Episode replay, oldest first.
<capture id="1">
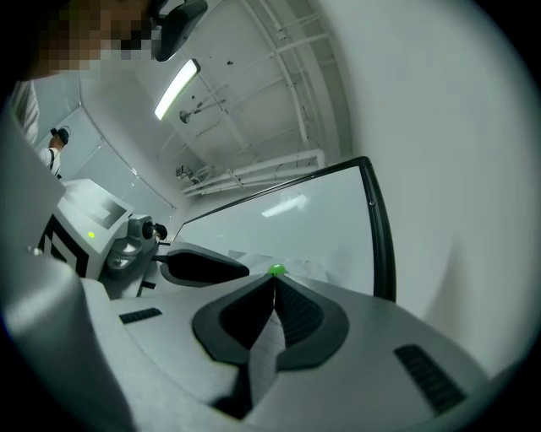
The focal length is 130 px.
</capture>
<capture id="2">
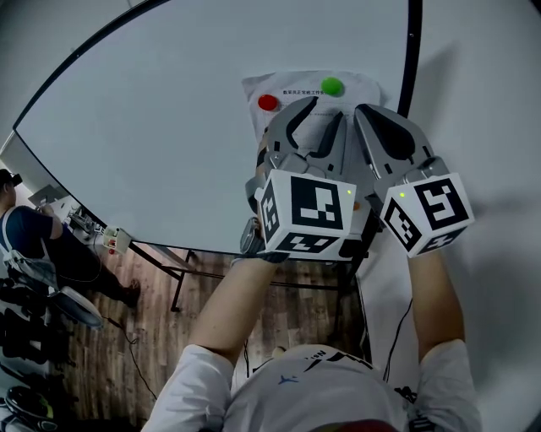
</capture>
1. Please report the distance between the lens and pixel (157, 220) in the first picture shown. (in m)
2.41 metres
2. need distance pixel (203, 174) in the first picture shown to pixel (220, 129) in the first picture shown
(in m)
1.06 metres
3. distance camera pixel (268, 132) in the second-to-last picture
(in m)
1.97 metres
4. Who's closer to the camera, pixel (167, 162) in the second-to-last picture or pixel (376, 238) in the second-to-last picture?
Pixel (376, 238) in the second-to-last picture
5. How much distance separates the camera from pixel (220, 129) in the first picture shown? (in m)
2.12 metres
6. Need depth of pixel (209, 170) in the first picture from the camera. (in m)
2.54 metres
